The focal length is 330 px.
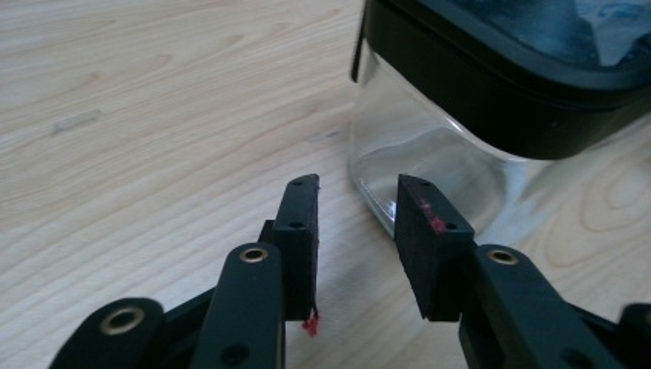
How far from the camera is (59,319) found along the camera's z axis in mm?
110

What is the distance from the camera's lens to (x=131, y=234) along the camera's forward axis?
5.13 inches

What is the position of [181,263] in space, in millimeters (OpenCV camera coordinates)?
(-53, 30, 124)

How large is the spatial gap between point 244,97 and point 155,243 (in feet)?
0.311

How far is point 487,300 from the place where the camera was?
0.202 feet

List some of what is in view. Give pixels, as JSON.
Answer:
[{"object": "jar", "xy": [430, 154]}]

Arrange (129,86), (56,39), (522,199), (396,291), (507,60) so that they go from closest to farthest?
(507,60) < (396,291) < (522,199) < (129,86) < (56,39)

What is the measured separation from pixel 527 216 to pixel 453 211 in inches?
3.50

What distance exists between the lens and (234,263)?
6.8cm

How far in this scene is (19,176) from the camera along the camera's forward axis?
145 millimetres

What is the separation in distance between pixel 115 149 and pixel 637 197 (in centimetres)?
25.0

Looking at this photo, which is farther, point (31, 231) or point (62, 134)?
point (62, 134)

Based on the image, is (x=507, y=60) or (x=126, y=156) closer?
(x=507, y=60)

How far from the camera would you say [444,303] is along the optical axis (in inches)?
3.04

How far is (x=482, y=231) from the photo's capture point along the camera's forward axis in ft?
0.460

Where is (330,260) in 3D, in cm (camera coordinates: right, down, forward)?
(0.3, 2.9, 12.8)

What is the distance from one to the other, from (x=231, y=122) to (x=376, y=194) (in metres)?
0.085

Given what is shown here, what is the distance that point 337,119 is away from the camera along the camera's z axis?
0.591ft
